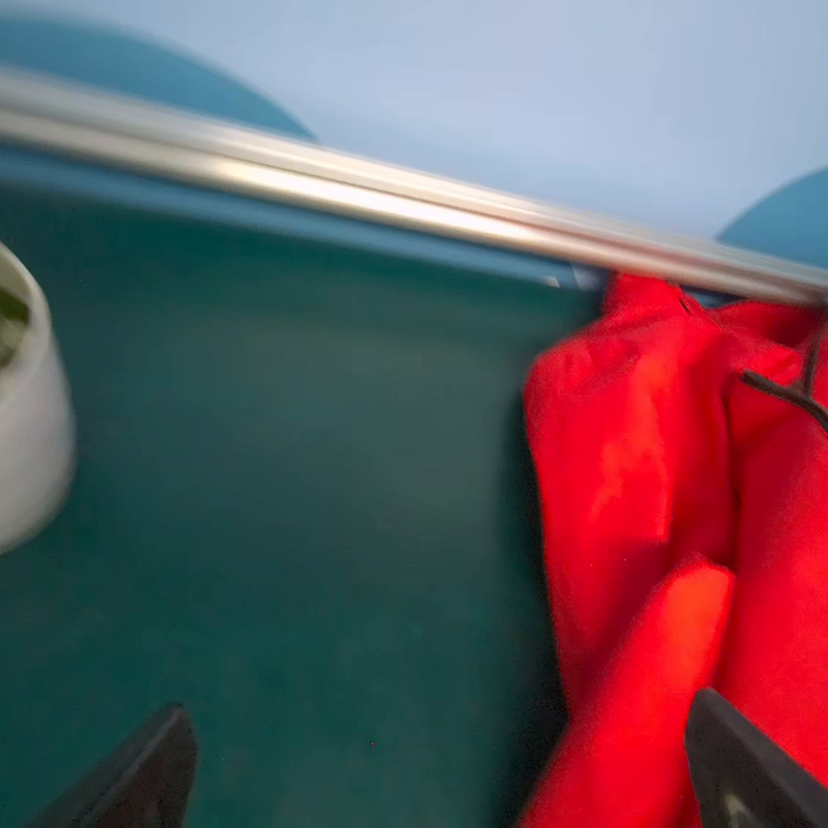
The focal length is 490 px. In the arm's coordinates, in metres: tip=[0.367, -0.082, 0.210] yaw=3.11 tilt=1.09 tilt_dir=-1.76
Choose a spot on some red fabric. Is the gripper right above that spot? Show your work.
Red fabric: at (690, 473)
Going straight down, the gripper lands at: (313, 771)
Gap right in the image: about 0.248 m
Gap up in the image: about 0.173 m
Image right, in the arm's axes = (cos(yaw), sin(yaw)) = (cos(3.11), sin(3.11)) = (-1.000, 0.032)
Image up, in the arm's axes = (-sin(yaw), cos(yaw)) = (-0.032, -1.000)
Move = gap right * image right + gap up * image up = 0.248 * (-1.000, 0.032) + 0.173 * (-0.032, -1.000) = (-0.254, -0.165) m
New position = tip + move = (0.367, -0.082) + (-0.254, -0.165) = (0.113, -0.247) m
Length of the move = sqrt((-0.254)^2 + (-0.165)^2) = 0.303 m
Lined up (within 0.02 m)? 0.303 >= 0.02, so no
